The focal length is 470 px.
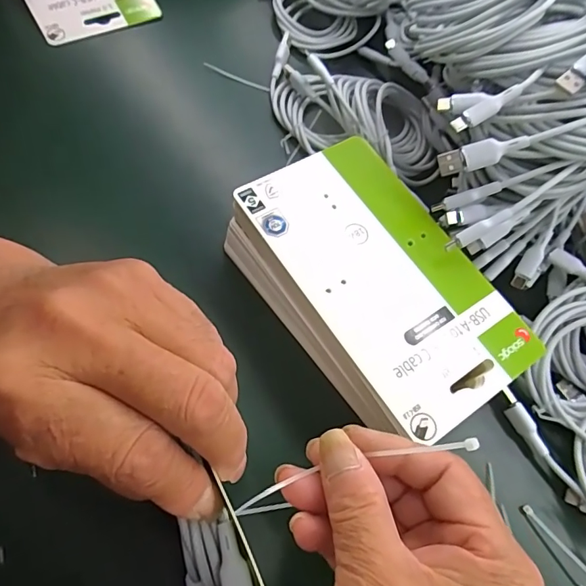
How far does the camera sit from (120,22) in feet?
1.335

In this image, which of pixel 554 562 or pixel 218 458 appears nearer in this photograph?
pixel 218 458

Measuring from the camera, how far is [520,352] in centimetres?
25.8

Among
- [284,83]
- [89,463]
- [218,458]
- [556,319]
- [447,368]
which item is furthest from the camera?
[284,83]

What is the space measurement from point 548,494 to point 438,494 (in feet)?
0.474

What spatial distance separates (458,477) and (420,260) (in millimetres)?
135

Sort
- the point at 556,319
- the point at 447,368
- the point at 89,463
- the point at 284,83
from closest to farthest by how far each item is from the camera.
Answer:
the point at 89,463 → the point at 447,368 → the point at 556,319 → the point at 284,83

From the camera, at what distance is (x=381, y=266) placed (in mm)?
272

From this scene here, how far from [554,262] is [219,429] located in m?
0.248

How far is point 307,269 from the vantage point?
0.264 meters

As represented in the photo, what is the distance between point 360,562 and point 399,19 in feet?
1.435

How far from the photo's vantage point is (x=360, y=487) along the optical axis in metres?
0.187

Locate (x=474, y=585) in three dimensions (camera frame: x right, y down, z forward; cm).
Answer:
(6.4, 10.3, 16.4)

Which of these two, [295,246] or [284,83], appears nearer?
[295,246]

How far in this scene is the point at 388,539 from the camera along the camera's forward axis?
6.81 inches

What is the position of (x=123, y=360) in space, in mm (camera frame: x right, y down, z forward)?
(-53, 21, 144)

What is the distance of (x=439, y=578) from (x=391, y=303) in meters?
0.137

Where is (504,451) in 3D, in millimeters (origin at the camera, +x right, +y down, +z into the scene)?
(133, 99, 292)

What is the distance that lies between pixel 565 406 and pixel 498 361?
0.247 ft

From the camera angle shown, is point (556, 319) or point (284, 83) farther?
point (284, 83)

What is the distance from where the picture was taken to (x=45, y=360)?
5.42 inches

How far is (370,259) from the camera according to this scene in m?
0.274

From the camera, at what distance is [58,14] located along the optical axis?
39.9cm
